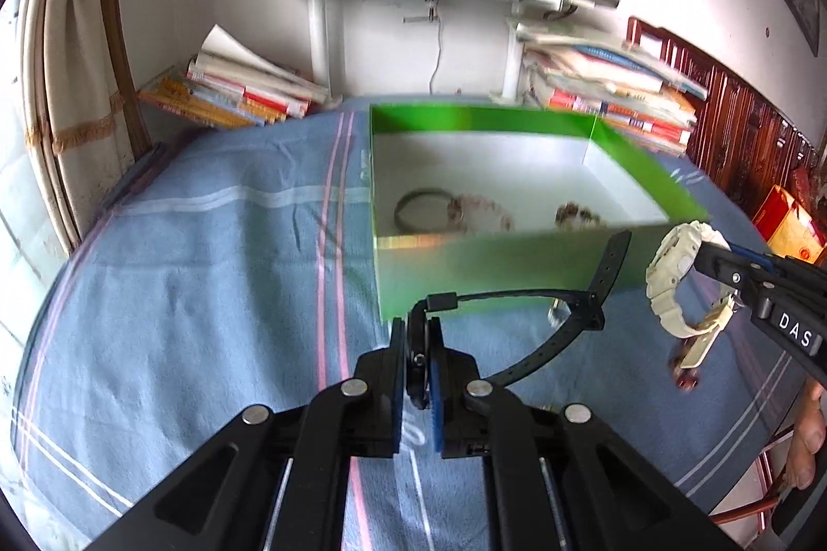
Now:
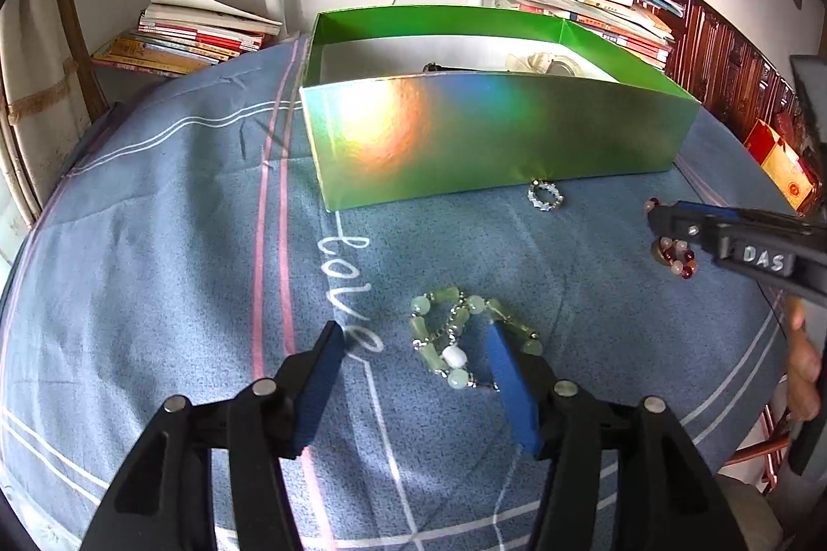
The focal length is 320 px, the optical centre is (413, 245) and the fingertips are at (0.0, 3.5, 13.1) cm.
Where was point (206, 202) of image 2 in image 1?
[267, 293]
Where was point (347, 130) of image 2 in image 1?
[408, 272]
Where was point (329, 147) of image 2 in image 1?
[392, 283]
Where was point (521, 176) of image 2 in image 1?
[543, 298]
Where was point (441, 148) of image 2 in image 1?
[481, 286]
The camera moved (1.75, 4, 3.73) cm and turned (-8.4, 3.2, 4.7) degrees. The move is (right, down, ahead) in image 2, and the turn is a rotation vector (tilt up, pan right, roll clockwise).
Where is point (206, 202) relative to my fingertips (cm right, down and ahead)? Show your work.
Same point in image 1: (267, 293)
Lens distortion: too large to triangulate
Depth ≈ 17.6 cm
Right of the camera ≈ -13.5 cm
Down from the camera ≈ -2.8 cm
Offset = (right, down, depth) - fingertips = (-13.5, -2.8, 17.6) - (0.0, 3.5, 13.1) = (-13.5, -6.3, 4.5) cm
Between the fingers? no
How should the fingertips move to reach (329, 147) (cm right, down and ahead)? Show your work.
Same point in image 1: (392, 283)
Lens distortion: too large to triangulate
Depth ≈ 13.5 cm
Right of the camera ≈ -3.7 cm
Down from the camera ≈ -4.4 cm
Offset = (right, down, depth) - fingertips = (-3.7, -4.4, 13.5) - (0.0, 3.5, 13.1) = (-3.7, -7.9, 0.4) cm
Between the fingers? no
